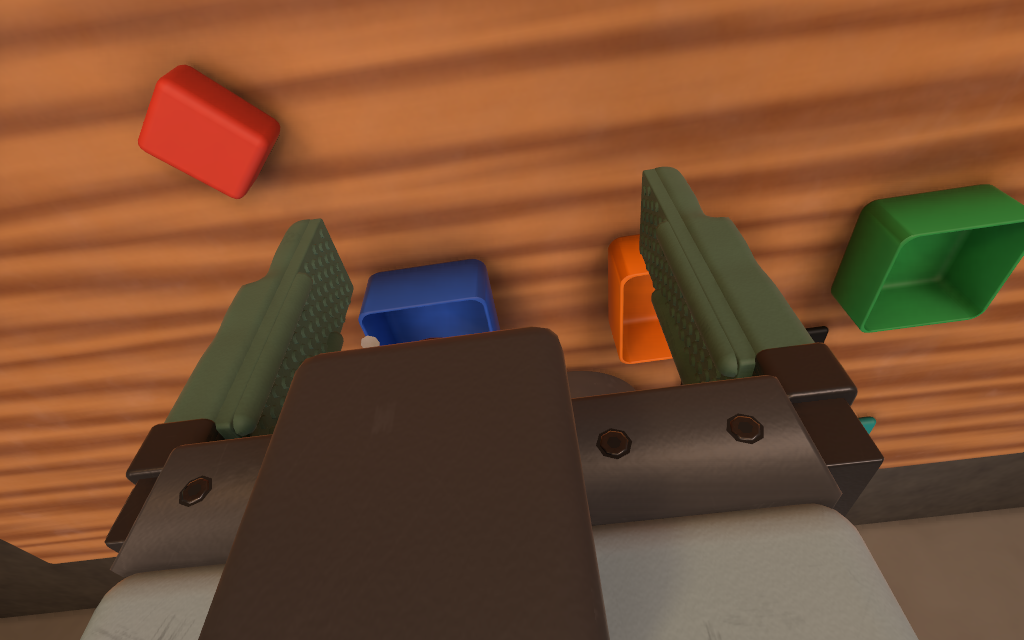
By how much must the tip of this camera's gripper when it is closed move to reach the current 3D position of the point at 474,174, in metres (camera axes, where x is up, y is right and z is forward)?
(0.073, -0.018, 0.186)

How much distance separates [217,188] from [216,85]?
0.06 m

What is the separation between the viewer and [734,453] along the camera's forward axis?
6.5 centimetres

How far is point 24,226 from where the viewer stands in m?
0.35

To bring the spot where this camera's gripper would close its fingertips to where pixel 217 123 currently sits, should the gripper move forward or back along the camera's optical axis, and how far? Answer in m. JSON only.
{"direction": "forward", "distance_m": 0.121}

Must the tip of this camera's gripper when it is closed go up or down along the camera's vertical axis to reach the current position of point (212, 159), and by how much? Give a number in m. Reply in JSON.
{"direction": "up", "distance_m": 0.066}

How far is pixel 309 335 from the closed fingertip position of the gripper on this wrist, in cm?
6.0

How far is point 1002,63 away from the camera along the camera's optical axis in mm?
309

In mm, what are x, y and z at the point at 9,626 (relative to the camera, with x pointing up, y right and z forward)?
(-1786, -2928, 2902)

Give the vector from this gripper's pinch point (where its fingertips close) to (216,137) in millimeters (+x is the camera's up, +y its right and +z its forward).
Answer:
(76, -159, 126)

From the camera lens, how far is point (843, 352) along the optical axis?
489mm

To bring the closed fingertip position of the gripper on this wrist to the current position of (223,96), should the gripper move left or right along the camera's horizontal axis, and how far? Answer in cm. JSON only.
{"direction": "left", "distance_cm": 15.8}

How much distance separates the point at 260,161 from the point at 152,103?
2.24 inches

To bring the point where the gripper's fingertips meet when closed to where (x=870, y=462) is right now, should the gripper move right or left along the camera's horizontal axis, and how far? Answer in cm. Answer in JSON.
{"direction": "right", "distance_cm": 6.0}

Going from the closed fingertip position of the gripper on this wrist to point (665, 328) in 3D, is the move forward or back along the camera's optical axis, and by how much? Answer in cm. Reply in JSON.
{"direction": "back", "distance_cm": 2.6}

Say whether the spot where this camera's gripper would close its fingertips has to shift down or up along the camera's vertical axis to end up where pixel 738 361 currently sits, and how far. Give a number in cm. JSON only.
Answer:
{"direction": "down", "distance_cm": 3.5}

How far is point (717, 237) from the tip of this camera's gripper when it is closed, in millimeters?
69

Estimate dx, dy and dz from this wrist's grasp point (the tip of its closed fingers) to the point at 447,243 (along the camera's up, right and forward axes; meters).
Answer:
(0.031, -0.041, 0.223)

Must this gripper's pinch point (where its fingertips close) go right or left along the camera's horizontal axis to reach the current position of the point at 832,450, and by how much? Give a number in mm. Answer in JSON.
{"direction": "right", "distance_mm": 56}

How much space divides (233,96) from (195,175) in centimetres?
5.2
